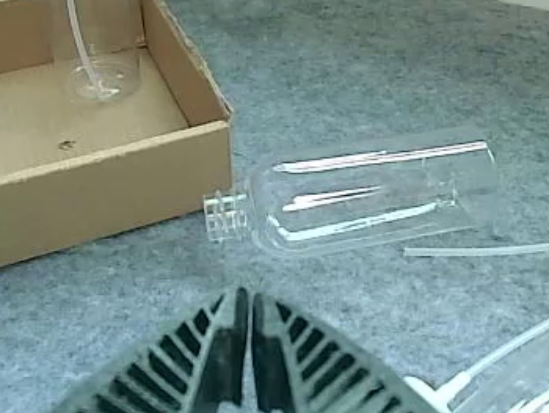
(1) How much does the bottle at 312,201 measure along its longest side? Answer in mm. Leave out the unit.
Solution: 132
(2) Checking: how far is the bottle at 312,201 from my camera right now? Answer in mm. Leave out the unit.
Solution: 302
